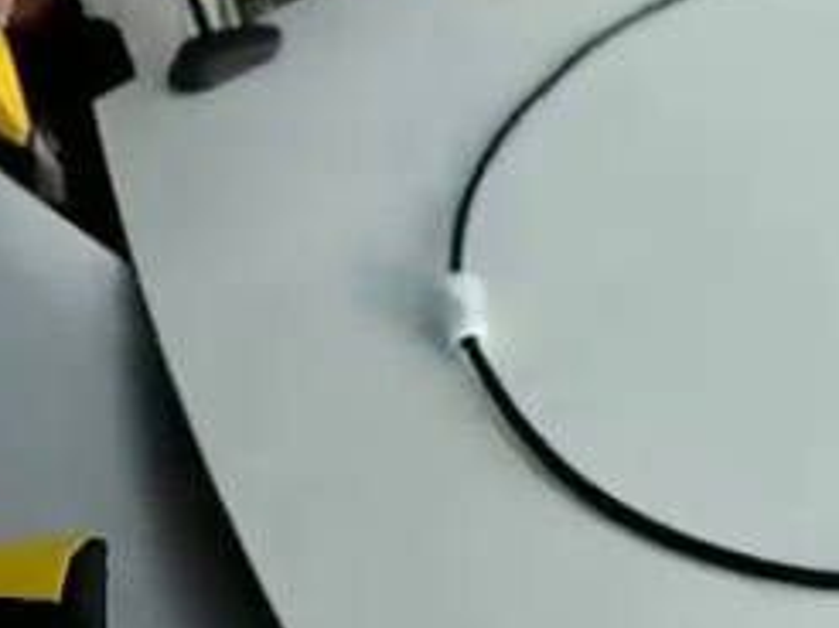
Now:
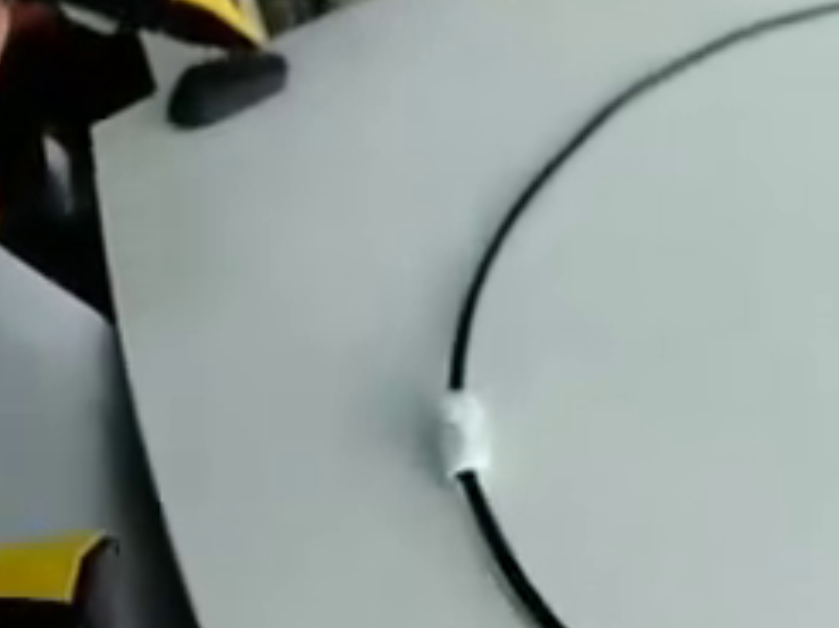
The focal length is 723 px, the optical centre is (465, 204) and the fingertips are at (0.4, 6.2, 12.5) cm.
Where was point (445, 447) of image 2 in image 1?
[447, 318]
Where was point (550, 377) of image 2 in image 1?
[543, 275]
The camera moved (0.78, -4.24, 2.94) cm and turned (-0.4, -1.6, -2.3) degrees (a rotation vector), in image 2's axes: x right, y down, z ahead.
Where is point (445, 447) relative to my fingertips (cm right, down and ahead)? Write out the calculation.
In image 1: (447, 318)
Lens distortion: small
Corrected for the turn = (447, 318) rotated by (0.4, 1.6, 2.3) degrees = (463, 312)
Disparity in y = 312 - 447 = -135 px
Pixels from centre = 312 - 204 = 108 px
Depth = (focal length * move down - pixels from centre * move ahead) / disparity = (723 * (-4.24) - 108 * 2.94) / (-135) = (-3065.52 - 317.52) / (-135) = -3383.04 / (-135) = 25.1 cm
Right of the camera ~ -0.7 cm
Down from the camera ~ 8.8 cm
Offset = (right, down, depth) - fingertips = (-0.7, 8.8, 25.1) - (0.4, 6.2, 12.5) = (-1.1, 2.6, 12.6) cm
Would closing now pinch that exact spot? no
